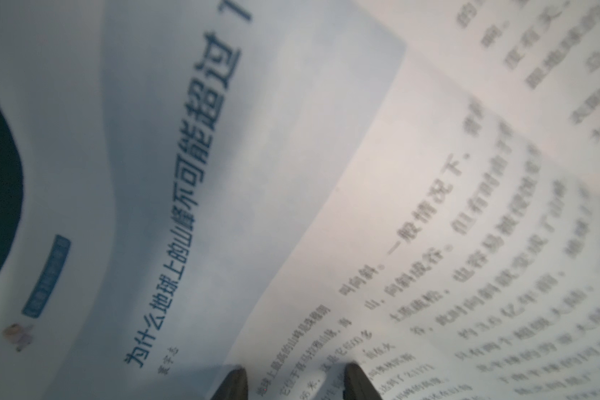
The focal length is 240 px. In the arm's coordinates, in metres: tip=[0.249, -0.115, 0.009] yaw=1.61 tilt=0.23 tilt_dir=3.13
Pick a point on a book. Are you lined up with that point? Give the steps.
Book: at (318, 186)
Spot straight below the gripper: (297, 359)
Offset right in the image ≈ 0.006 m
Offset up in the image ≈ 0.064 m
Image right, in the arm's axes = (cos(yaw), sin(yaw)) = (cos(1.61), sin(1.61)) = (-0.039, 0.999)
Image up, in the arm's axes = (-sin(yaw), cos(yaw)) = (-0.999, -0.039)
Move = offset right · image right + offset up · image up = 0.006 · (-0.039, 0.999) + 0.064 · (-0.999, -0.039) = (-0.064, 0.003) m
Target = tip + move = (0.249, -0.115) + (-0.064, 0.003) = (0.185, -0.112) m
Distance to move = √((-0.064)² + 0.003²) = 0.064 m
Lined up (within 0.02 m)? 0.064 ≥ 0.02, so no
